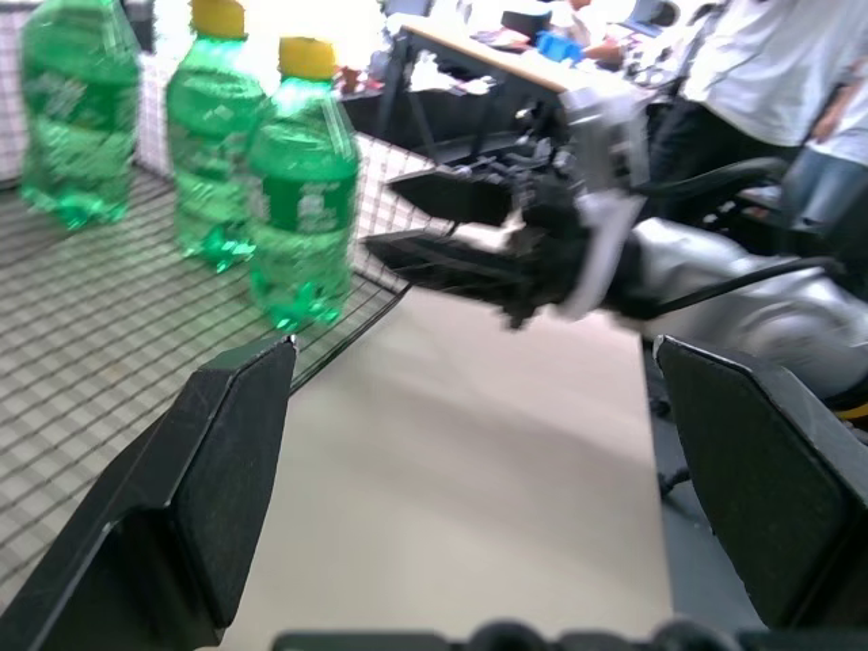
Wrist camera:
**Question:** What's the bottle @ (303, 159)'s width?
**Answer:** Approx. 2.1 in.

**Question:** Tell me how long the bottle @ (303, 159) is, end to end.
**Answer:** Approx. 6.2 in.

